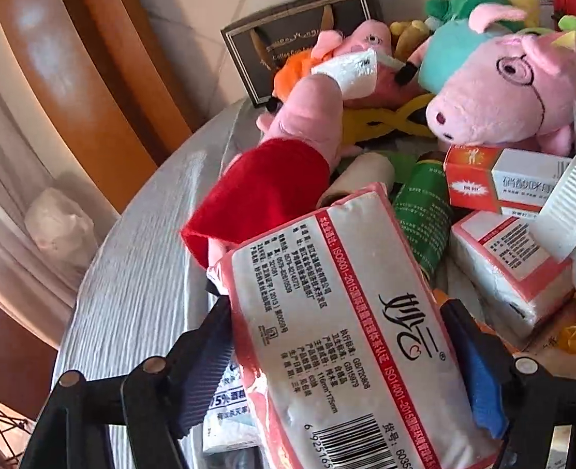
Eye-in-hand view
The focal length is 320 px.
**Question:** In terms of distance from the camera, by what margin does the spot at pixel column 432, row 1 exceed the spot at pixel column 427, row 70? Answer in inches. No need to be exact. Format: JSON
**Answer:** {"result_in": 3}

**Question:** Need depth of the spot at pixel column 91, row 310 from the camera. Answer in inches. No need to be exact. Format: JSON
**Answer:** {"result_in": 15}

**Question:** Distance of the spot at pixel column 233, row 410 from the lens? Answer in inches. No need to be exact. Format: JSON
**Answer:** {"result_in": 7}

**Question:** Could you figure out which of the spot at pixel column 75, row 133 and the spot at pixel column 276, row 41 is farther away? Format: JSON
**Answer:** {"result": "spot at pixel column 75, row 133"}

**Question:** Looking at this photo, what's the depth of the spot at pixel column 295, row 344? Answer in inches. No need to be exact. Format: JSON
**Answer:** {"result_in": 4}

